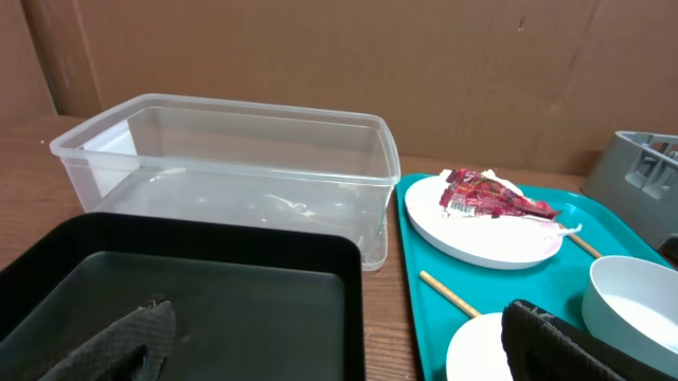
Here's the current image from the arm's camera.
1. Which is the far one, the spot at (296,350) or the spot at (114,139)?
The spot at (114,139)
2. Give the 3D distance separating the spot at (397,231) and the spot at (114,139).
0.340 metres
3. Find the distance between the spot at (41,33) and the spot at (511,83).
0.808 metres
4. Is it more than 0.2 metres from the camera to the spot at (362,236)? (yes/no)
Yes
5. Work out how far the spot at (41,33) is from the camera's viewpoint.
0.599 metres
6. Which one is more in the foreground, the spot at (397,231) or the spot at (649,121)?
The spot at (397,231)
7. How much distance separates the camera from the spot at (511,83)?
0.552 metres
